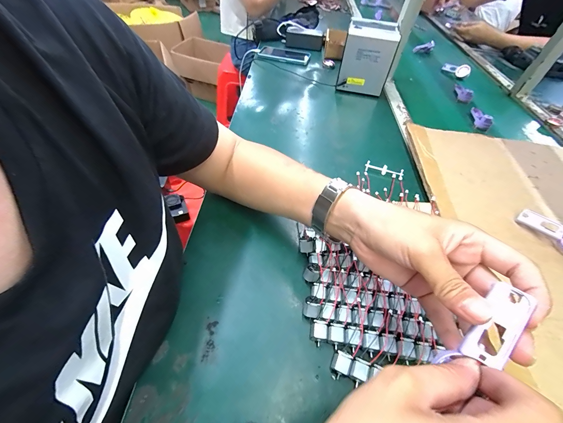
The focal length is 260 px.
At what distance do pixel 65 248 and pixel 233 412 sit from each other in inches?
8.63

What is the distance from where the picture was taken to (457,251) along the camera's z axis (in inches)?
8.42

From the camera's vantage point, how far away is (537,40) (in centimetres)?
113.3

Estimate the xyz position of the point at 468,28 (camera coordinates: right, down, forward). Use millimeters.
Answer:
(860, -840, 1182)

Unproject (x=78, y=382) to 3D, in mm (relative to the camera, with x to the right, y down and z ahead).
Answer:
(-153, 129, 194)

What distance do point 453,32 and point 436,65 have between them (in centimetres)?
48.4

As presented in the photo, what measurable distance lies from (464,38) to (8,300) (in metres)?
1.69

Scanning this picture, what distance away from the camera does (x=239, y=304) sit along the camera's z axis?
0.33 m

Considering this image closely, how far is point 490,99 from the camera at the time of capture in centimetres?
86.7

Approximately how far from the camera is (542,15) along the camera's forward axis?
3.986 ft

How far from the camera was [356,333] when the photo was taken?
297 mm

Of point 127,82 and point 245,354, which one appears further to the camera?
point 245,354

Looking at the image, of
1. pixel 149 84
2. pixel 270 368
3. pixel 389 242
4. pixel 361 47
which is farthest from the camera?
pixel 361 47

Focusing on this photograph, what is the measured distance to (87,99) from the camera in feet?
0.62

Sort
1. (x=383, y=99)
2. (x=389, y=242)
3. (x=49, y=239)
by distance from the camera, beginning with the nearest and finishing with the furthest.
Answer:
(x=49, y=239)
(x=389, y=242)
(x=383, y=99)

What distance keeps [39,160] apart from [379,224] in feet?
0.83

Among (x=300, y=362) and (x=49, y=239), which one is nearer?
(x=49, y=239)

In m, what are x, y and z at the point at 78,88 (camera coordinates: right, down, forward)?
(-0.146, -0.088, 0.184)

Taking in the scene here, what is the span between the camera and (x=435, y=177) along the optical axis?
18.88 inches

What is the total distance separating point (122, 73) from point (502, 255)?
339 mm

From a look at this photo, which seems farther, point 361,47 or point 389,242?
point 361,47

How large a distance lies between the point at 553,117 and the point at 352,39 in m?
0.66

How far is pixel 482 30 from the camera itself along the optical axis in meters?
1.12
